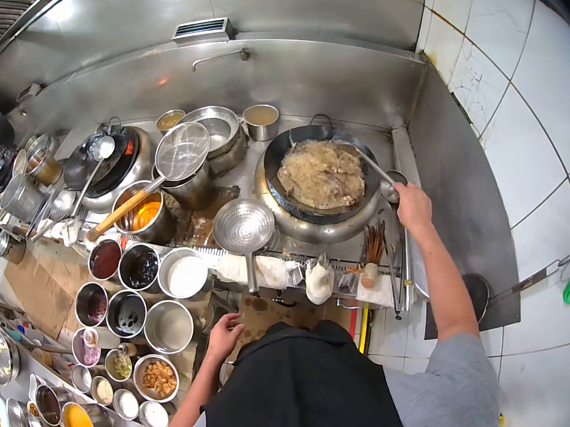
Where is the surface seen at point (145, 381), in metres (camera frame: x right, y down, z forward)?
(-0.453, 0.575, 0.613)

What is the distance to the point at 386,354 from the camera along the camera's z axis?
1.01 metres

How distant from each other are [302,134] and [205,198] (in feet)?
1.56

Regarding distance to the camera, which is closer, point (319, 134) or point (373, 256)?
point (373, 256)

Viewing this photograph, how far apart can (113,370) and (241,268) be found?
24.29 inches

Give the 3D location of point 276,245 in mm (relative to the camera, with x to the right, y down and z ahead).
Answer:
(-31, 122, 962)

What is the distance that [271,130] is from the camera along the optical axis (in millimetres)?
1164

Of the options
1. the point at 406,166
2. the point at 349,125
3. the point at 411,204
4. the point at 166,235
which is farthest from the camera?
the point at 349,125

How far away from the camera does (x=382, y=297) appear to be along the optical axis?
31.12 inches

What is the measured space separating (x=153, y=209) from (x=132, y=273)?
0.916 feet

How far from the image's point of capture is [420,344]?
73.8cm

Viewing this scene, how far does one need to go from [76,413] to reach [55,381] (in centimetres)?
31.7

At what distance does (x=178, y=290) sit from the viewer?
770 millimetres

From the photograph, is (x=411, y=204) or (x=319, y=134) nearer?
(x=411, y=204)

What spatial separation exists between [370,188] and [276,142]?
39.3cm

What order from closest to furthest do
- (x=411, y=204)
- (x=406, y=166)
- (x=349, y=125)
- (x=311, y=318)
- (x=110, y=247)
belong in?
1. (x=411, y=204)
2. (x=110, y=247)
3. (x=406, y=166)
4. (x=349, y=125)
5. (x=311, y=318)

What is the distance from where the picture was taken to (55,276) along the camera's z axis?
1.39m

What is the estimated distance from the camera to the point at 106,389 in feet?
1.77

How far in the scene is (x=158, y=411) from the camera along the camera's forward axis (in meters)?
0.54

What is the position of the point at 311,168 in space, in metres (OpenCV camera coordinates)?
(0.101, -0.168, 0.935)

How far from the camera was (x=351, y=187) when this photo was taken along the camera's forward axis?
2.948ft

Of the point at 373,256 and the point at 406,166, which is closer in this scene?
the point at 373,256

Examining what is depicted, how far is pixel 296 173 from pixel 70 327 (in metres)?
1.92
